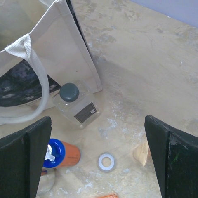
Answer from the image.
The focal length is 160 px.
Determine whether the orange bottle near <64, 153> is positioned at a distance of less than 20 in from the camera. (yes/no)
yes
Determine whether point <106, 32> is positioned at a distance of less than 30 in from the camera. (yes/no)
yes
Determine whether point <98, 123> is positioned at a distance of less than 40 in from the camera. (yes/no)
yes
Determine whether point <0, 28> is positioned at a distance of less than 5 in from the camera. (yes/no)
no
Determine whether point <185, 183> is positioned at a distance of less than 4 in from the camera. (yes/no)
yes
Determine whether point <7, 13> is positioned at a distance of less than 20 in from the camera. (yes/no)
yes
